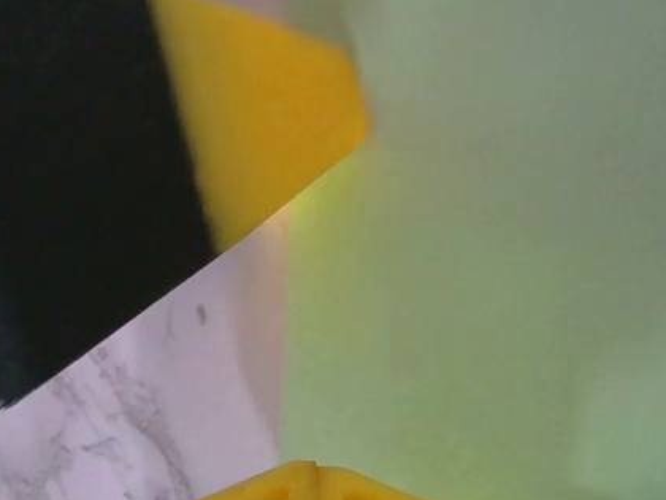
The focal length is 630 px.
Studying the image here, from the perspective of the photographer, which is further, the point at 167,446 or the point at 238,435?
the point at 167,446

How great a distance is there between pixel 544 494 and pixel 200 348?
0.09 metres

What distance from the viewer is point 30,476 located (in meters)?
0.24

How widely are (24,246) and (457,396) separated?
0.07m

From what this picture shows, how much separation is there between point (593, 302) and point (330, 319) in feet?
0.17

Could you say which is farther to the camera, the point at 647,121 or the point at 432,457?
the point at 432,457

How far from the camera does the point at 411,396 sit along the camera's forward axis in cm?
10.9

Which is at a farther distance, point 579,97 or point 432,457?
point 432,457

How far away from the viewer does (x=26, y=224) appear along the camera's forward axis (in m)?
0.07

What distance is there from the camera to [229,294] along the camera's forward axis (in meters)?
0.14

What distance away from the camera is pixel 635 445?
8.4 cm

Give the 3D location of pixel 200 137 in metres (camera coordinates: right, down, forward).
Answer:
(-0.017, -0.014, 0.078)

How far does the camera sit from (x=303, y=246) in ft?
0.41

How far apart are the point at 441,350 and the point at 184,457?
3.55 inches

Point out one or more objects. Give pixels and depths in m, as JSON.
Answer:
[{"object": "paper", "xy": [554, 188], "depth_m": 0.089}]

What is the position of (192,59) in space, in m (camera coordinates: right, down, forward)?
(-0.018, -0.024, 0.077)

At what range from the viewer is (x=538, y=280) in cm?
9.1

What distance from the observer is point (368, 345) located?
11.5cm
